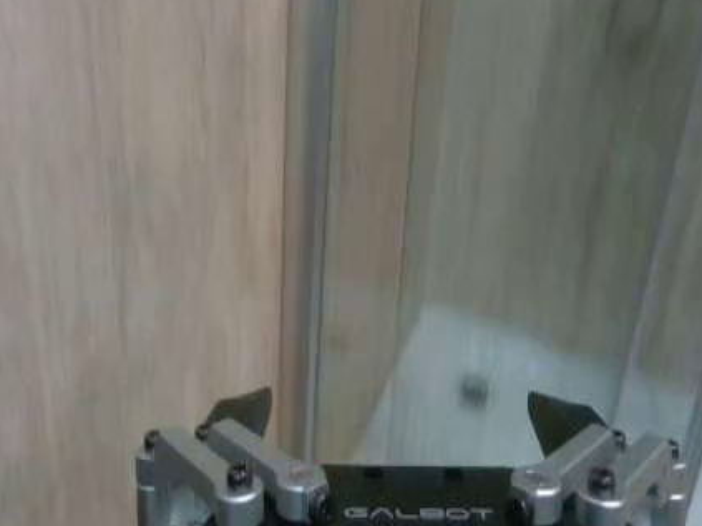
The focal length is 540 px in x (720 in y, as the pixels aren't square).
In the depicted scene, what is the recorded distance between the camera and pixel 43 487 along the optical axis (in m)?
0.399

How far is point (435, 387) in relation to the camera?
2.094 feet

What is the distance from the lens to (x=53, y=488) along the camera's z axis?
16.06 inches

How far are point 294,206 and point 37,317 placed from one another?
313mm

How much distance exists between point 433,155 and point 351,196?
0.342 feet

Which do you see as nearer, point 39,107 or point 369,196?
point 39,107

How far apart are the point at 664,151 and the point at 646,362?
0.569 feet

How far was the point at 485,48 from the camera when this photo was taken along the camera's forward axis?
0.521 metres

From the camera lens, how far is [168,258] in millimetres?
473

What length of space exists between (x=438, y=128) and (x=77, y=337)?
36.2cm

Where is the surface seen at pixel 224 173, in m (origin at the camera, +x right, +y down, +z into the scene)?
(-0.120, -0.066, 0.526)

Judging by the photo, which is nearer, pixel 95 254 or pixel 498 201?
pixel 95 254

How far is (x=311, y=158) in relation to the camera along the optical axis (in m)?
0.614

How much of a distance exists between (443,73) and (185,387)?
1.142 ft

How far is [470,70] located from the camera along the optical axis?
0.532 metres

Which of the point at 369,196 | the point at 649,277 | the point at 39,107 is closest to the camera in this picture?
the point at 39,107

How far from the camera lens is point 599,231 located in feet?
1.745

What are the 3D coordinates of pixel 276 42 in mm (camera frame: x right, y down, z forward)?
(-75, -172, 556)

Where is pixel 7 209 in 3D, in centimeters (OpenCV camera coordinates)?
(-20.0, -2.4, 32.3)

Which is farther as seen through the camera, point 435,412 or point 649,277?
point 435,412

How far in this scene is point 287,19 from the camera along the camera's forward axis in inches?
22.16

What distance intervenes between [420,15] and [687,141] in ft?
0.883

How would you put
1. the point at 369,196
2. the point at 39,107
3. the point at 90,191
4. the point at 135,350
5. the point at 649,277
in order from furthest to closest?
the point at 369,196 > the point at 649,277 > the point at 135,350 > the point at 90,191 > the point at 39,107
